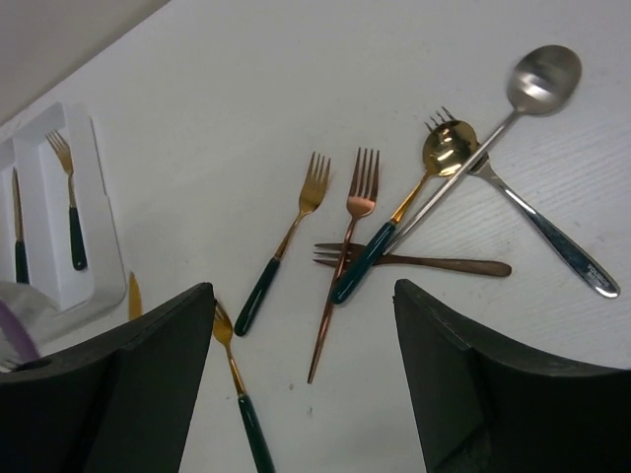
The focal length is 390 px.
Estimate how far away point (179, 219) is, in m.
0.43
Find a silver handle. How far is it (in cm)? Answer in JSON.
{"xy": [582, 263], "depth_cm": 28.4}
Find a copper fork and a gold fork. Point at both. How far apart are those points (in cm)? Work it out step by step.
Copper fork: pixel (365, 184), depth ≈ 35.5 cm
Gold fork: pixel (316, 181), depth ≈ 37.5 cm
Gap across the image ≈ 4.4 cm
Depth gap = 37.5 − 35.5 = 2.0 cm
Distance = √(gap across the image² + depth gap²) = √(4.4² + 2.0²) = 4.8 cm
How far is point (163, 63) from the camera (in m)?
0.48
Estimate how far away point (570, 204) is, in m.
0.29
